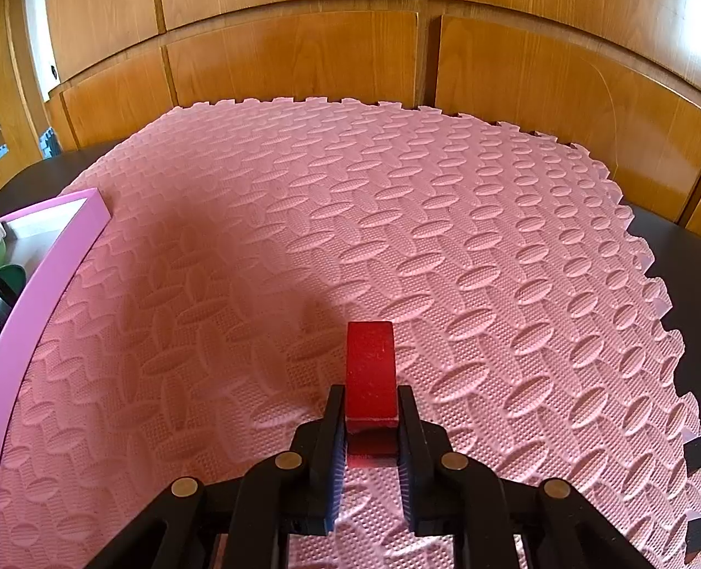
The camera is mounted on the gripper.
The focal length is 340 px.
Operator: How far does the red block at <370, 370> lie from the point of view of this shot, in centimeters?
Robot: 10.2
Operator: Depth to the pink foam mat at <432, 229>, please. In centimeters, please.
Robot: 19.7
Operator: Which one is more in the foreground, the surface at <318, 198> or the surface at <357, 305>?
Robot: surface at <357, 305>
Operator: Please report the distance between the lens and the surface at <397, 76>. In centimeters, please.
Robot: 33.7
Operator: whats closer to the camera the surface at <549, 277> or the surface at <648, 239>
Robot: surface at <549, 277>
